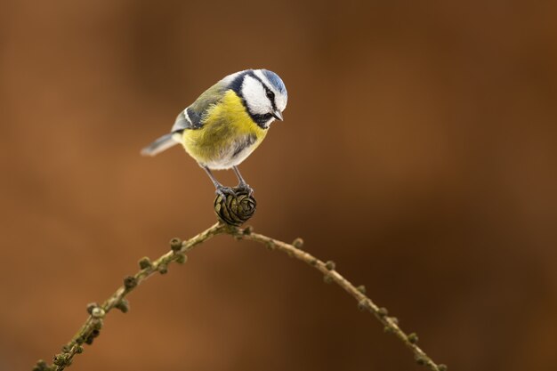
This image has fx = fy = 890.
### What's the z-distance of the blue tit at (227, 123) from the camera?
Somewhere near 58.5cm.

